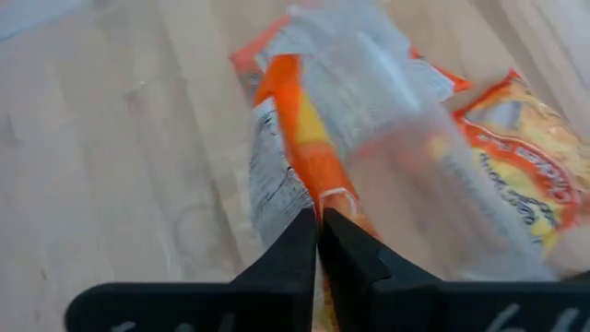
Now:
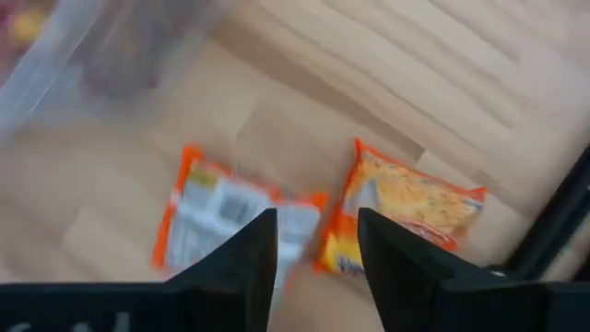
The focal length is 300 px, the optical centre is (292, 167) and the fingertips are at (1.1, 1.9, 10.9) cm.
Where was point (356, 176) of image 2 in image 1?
[495, 94]
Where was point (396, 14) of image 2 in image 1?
out of view
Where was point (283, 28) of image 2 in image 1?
out of view
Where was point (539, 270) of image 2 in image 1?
out of view
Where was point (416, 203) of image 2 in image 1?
[562, 143]
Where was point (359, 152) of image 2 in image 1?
[509, 78]
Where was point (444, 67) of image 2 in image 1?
out of view
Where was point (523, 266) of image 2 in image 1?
out of view
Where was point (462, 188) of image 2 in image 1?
out of view
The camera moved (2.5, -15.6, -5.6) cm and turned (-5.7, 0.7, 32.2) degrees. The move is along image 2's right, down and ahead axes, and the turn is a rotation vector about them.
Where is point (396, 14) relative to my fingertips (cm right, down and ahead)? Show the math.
In image 1: out of view, so can't triangulate
Depth ≈ 28.0 cm
Right of the camera ≈ 9.8 cm
Down from the camera ≈ -14.4 cm
From the fingertips = (right, down, depth) − fingertips = (9.8, -14.4, 28.0) − (1.1, 1.9, 10.9) = (8.7, -16.3, 17.1) cm
Between the fingers? no
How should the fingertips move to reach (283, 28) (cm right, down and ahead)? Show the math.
In image 1: out of view, so can't triangulate
Depth ≈ 28.3 cm
Right of the camera = (x − centre x) × depth ÷ focal length = (283 − 292) × 28.3 ÷ 300 = -0.8 cm
Down from the camera = (y − centre y) × depth ÷ focal length = (28 − 167) × 28.3 ÷ 300 = -13.1 cm
From the fingertips = (right, down, depth) − fingertips = (-0.8, -13.1, 28.3) − (1.1, 1.9, 10.9) = (-1.9, -15.0, 17.4) cm
Between the fingers? no
